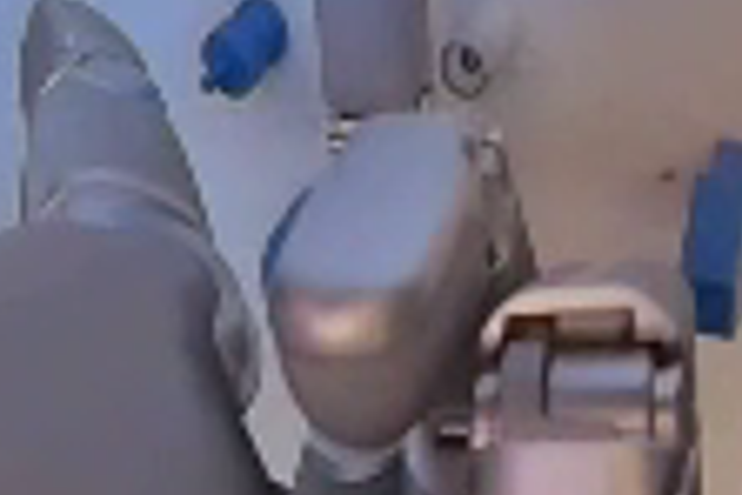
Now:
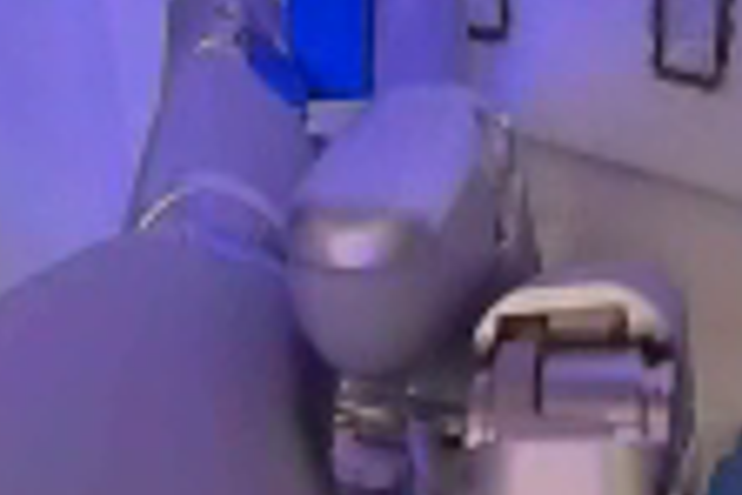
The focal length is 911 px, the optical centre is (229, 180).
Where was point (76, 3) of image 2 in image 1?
out of view
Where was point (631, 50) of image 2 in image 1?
out of view
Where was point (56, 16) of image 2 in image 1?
out of view
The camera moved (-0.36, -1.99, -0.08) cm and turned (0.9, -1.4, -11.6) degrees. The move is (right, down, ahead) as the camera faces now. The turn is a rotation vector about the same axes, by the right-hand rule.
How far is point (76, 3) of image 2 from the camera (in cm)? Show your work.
Same point in image 1: out of view, so can't triangulate
Depth by eye ≈ 23.5 cm
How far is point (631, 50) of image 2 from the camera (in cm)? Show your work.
Same point in image 1: out of view, so can't triangulate
Depth by eye ≈ 12.9 cm
